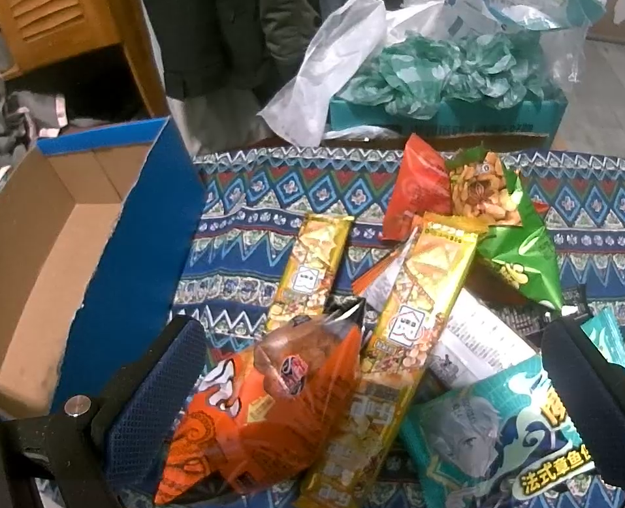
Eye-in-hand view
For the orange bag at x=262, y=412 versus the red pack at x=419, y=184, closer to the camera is the orange bag.
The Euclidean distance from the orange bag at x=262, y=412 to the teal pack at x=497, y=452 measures 0.143 m.
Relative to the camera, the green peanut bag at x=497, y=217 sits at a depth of 0.243 m.
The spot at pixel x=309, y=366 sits 0.212 m from the camera.
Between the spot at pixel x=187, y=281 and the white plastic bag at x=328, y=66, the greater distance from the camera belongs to the white plastic bag at x=328, y=66.
